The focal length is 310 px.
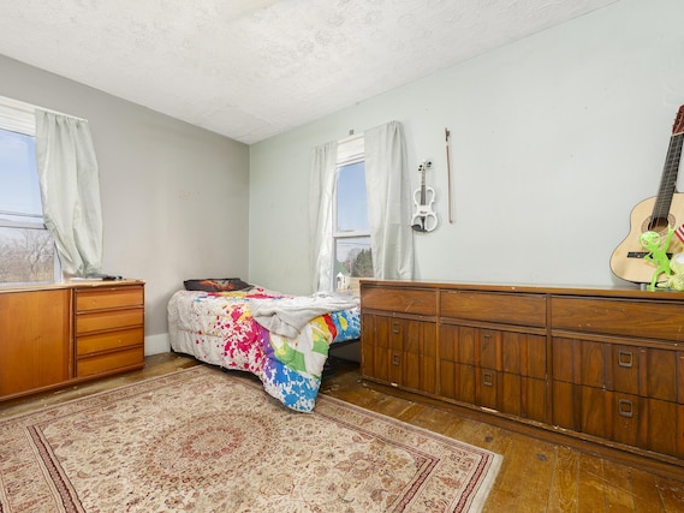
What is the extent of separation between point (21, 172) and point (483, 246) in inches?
156

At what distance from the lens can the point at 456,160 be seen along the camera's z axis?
8.59 feet

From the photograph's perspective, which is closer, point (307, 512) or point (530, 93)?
point (307, 512)

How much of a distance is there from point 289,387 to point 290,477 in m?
0.68

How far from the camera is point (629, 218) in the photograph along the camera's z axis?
198 centimetres

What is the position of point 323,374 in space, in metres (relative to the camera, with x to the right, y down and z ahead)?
(-0.17, 1.04, 2.74)

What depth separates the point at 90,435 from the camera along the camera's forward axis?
5.46 feet

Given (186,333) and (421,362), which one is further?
(186,333)

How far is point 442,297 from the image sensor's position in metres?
2.08

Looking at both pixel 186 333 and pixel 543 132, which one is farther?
pixel 186 333

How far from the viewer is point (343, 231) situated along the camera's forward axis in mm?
3504

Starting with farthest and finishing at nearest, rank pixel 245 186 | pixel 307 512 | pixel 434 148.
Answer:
pixel 245 186, pixel 434 148, pixel 307 512

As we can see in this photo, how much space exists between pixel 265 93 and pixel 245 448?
2936mm

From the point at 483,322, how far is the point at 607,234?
979 millimetres

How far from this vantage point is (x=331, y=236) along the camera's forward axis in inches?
139

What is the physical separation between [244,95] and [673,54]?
3.11 m

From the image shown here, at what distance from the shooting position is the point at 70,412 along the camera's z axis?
1902mm

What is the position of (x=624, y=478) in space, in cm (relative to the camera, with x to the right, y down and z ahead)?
(125, 99, 145)

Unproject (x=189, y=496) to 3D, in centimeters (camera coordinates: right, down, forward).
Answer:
(-63, 99, 125)

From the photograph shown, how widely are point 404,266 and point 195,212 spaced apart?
2.52 meters

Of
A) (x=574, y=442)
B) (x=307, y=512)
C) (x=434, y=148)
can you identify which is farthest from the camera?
(x=434, y=148)

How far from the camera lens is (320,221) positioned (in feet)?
11.3

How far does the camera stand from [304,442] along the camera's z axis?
64.9 inches
